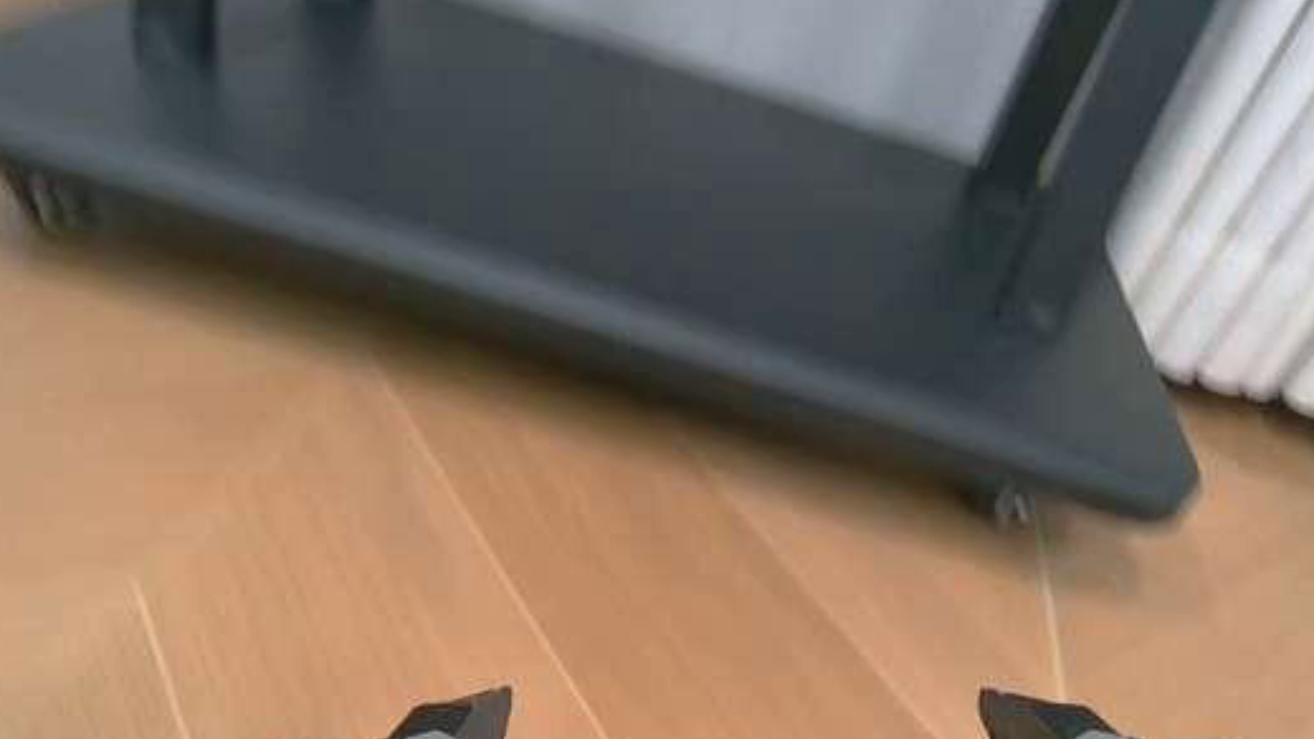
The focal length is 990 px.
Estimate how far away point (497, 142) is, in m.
0.576
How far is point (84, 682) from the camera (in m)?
0.354
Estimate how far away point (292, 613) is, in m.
0.403
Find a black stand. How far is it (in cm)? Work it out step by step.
Pixel: (831, 282)
Edge pixels: (17, 30), (1126, 180)
Size in the image = √((1126 − 17)² + (180 − 30)²) = 1119 px
Real size ≈ 60.9 cm
Depth = focal length × real size / size in the image = 990 × 60.9 / 1119 = 53.9 cm
